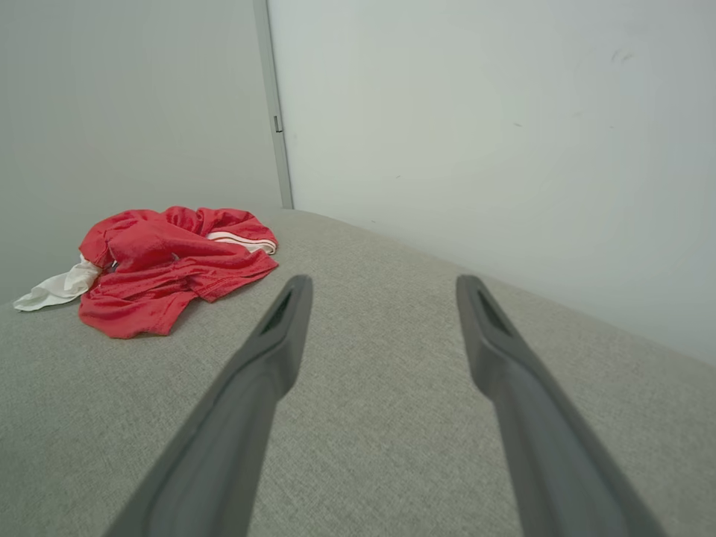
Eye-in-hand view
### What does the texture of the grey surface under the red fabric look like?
It has a fine, speckled texture.

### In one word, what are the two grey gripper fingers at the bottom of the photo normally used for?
Grasping

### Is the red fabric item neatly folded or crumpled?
Crumpled in a heap

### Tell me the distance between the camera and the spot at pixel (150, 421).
roughly 26.9 cm

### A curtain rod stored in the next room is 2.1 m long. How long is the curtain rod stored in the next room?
The curtain rod is 2.1 m long.

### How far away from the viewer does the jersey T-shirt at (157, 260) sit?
roughly 38.8 cm

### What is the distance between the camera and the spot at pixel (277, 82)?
roughly 81.3 cm

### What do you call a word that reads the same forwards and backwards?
A palindrome

